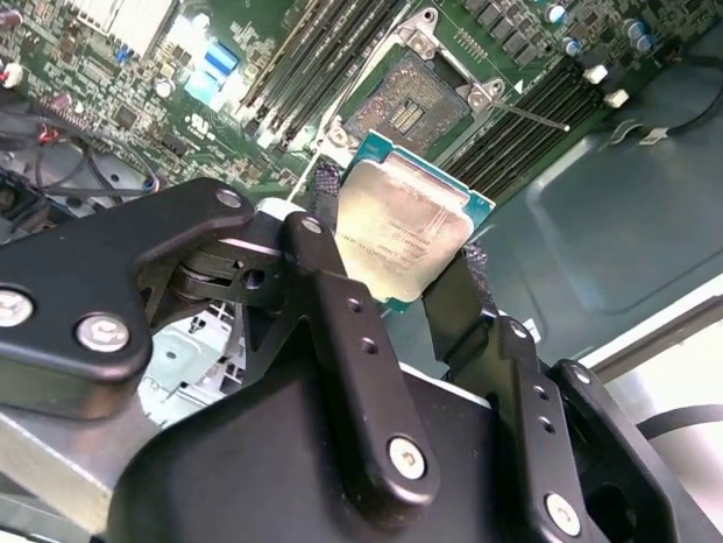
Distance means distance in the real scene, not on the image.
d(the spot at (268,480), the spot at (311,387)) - 0.018 meters
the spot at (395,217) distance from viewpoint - 0.141 meters
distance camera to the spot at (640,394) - 0.336 meters
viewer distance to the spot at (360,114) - 0.275 meters
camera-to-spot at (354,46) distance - 0.253 meters
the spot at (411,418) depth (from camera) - 0.069 meters
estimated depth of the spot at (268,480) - 0.058 meters
